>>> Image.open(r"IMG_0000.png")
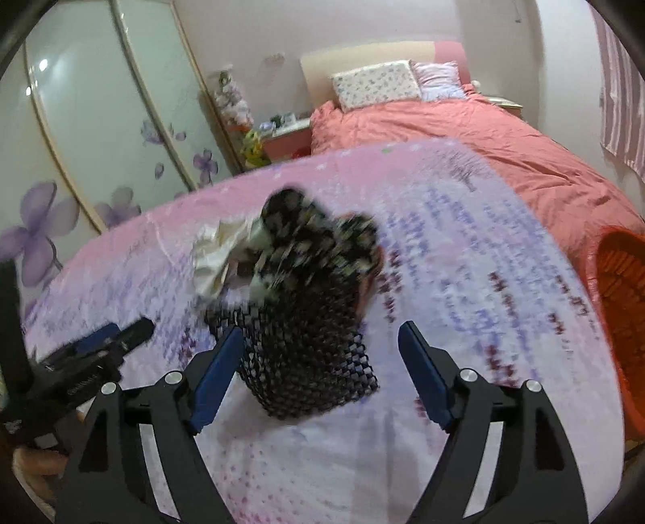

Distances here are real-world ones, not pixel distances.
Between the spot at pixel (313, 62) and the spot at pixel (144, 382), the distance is 224.4 centimetres.
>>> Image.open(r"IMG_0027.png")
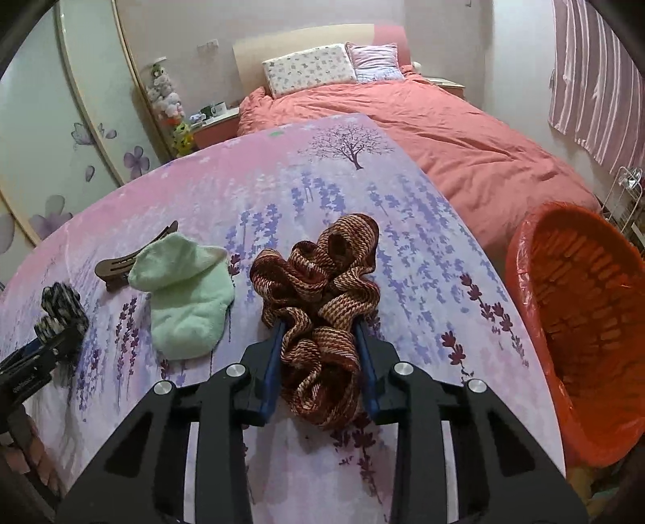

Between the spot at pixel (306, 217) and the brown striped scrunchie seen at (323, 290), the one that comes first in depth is the brown striped scrunchie seen at (323, 290).
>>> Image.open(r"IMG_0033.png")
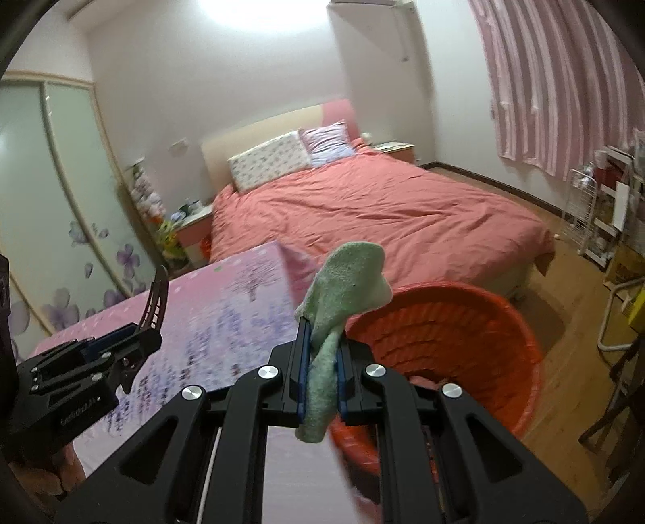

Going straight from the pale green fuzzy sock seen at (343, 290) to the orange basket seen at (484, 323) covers 30.9 centimetres.
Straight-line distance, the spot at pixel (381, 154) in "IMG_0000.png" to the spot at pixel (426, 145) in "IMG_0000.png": 8.4 centimetres.
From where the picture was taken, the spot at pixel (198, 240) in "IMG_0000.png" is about 23.7 centimetres away.
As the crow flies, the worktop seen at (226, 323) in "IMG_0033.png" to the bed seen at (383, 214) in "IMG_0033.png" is 89.9 centimetres.
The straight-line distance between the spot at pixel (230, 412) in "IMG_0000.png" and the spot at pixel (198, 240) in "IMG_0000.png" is 17.1 centimetres.
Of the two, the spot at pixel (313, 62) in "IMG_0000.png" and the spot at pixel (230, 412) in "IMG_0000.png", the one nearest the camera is the spot at pixel (230, 412) in "IMG_0000.png".
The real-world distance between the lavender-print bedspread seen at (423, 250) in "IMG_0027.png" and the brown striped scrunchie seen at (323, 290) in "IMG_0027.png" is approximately 8.4 centimetres.
